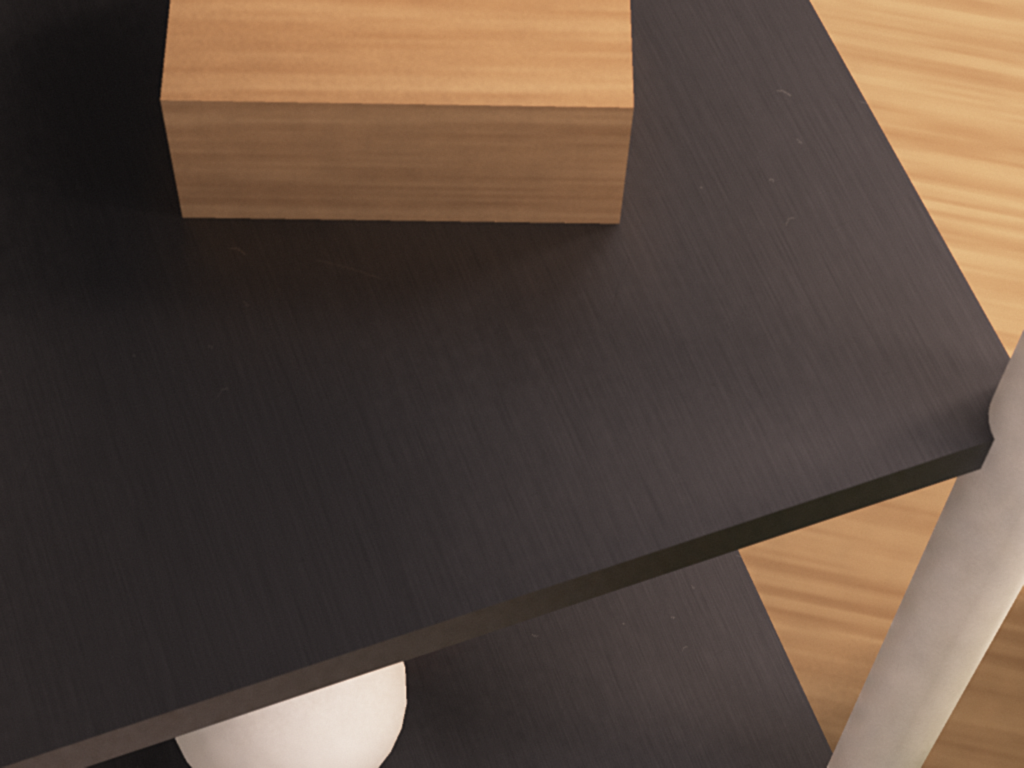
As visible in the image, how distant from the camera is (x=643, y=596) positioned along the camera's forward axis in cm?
56.2

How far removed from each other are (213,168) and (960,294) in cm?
13.2

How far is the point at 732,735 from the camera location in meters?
0.544

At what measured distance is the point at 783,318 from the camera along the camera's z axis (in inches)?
14.72

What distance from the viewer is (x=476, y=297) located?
14.74 inches

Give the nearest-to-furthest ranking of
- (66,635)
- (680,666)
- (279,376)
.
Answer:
(66,635), (279,376), (680,666)

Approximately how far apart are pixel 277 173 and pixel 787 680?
0.792 ft

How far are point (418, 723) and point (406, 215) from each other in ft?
0.655

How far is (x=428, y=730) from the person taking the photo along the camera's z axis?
1.778 feet

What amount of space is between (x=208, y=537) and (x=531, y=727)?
21.0 centimetres

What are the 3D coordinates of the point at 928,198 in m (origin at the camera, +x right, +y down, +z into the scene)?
(0.125, -0.056, 0.641)

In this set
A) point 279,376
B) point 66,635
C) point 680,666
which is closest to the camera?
point 66,635

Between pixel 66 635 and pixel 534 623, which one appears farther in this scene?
pixel 534 623

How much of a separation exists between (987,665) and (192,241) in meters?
0.280

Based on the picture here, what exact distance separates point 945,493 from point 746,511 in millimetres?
251

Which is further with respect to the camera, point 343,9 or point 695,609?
point 695,609

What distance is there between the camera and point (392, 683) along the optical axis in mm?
504

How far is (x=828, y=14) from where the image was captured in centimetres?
67.6

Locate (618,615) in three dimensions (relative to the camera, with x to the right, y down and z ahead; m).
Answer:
(0.028, 0.061, 0.559)

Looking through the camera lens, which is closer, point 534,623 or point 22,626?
point 22,626

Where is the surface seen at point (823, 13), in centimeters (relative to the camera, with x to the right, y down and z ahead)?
(9.8, -11.7, 67.6)

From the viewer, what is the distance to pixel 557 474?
14.07 inches

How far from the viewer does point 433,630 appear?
345mm
